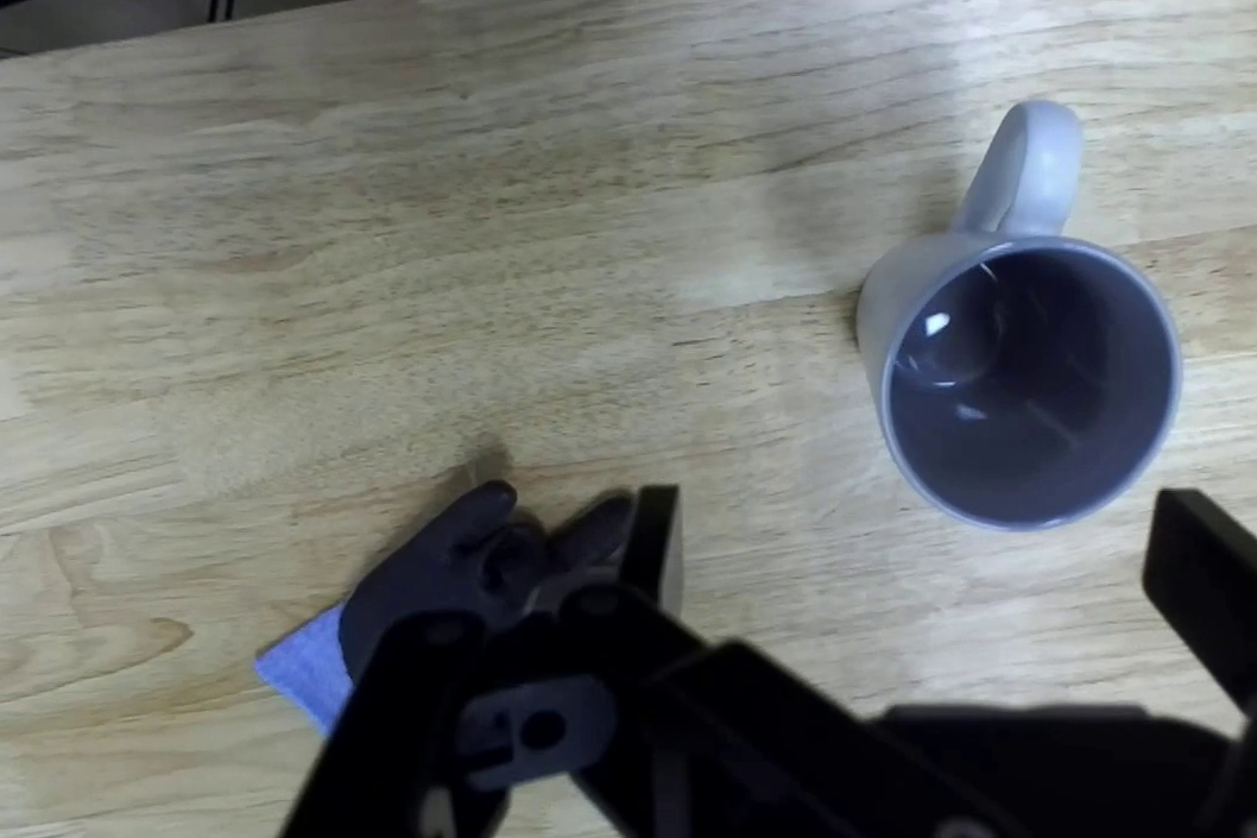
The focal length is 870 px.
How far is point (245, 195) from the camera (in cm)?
35.2
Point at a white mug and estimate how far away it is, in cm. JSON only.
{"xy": [1027, 398], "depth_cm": 32.3}
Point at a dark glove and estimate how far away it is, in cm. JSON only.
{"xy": [406, 587], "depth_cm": 38.1}
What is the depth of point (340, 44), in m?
0.34
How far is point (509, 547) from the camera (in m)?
0.38
